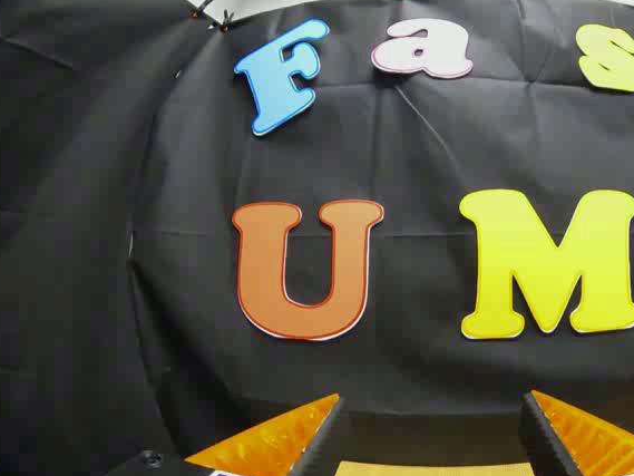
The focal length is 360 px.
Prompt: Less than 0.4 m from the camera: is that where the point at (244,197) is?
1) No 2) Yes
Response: 1

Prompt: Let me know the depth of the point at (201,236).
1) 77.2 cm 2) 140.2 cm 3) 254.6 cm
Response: 1

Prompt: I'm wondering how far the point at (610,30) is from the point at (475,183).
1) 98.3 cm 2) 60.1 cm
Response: 2

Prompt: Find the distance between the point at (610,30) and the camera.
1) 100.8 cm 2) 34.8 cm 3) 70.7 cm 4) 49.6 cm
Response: 4

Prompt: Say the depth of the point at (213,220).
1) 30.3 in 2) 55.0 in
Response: 1

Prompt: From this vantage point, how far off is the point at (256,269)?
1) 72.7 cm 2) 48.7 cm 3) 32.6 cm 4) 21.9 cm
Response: 1

